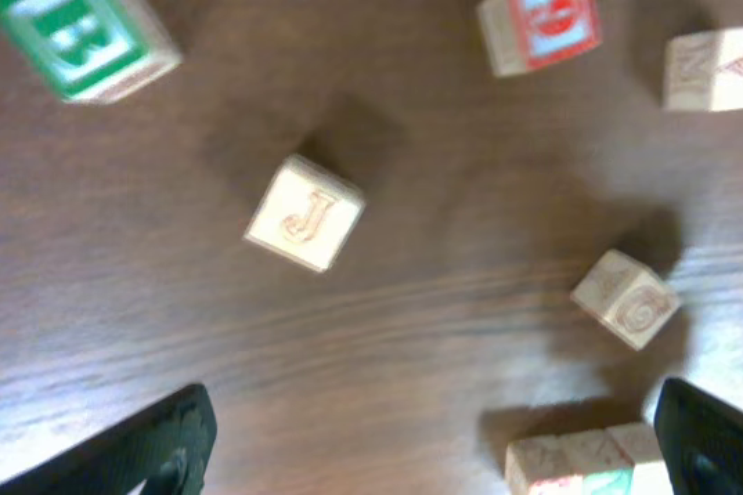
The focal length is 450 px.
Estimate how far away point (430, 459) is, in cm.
24.3
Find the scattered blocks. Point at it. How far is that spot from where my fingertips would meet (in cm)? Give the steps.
Where the fingertips would meet: at (434, 406), depth: about 9.5 cm
Scattered blocks: at (624, 297), depth: about 20.0 cm
Forward = object depth - fingertip depth = 20.0 - 9.5 = 10.5 cm
Right of the fingertips: about 8.4 cm
Down from the fingertips: about -1.1 cm
Distance = sqrt(forward^2 + right^2 + down^2) = sqrt(10.5^2 + 8.4^2 + (-1.1)^2) = 13.5 cm
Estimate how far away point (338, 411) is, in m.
0.221
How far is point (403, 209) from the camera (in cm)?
19.8
